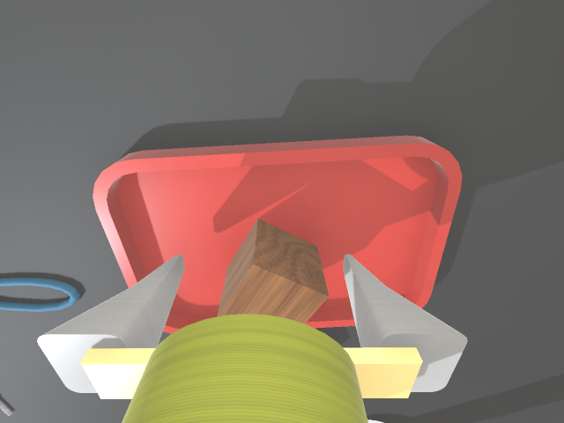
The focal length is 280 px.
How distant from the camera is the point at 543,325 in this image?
0.218 meters

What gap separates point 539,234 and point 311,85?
0.171 m

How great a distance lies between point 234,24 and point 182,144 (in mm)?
60

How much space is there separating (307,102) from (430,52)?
0.191 ft

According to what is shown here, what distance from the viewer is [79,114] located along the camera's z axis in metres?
0.135

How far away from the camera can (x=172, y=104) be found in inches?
5.27

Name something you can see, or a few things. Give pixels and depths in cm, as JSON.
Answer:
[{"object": "bolt", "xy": [4, 409], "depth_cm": 25.0}, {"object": "cube", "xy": [274, 276], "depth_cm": 12.9}, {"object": "tray", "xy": [293, 199], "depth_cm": 15.7}]

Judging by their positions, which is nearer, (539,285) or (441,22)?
(441,22)

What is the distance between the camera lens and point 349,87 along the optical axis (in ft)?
0.434

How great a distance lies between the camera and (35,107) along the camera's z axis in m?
0.133

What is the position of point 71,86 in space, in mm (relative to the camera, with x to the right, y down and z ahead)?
(-97, -57, 129)

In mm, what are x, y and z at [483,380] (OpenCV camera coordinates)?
(181, 152, 252)

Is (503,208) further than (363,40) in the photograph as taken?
Yes

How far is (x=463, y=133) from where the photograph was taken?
14.4 centimetres

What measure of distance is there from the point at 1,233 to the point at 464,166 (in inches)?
10.56

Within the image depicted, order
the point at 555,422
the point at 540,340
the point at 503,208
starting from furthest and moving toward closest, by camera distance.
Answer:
the point at 555,422 > the point at 540,340 > the point at 503,208

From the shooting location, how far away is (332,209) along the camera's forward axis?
0.160 m

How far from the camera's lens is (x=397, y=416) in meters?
0.279
